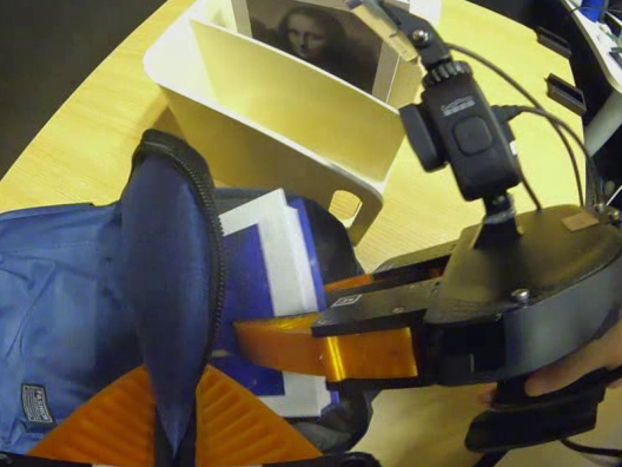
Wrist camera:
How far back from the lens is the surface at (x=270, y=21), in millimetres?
around 322 millimetres

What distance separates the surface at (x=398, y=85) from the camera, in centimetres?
around 40.5 centimetres

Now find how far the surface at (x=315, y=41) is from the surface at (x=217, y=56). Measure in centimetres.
around 10.6 centimetres

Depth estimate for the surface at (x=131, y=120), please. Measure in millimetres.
around 471 millimetres

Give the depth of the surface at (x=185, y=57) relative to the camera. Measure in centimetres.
around 33.4 centimetres

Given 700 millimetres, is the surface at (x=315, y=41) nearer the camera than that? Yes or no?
yes

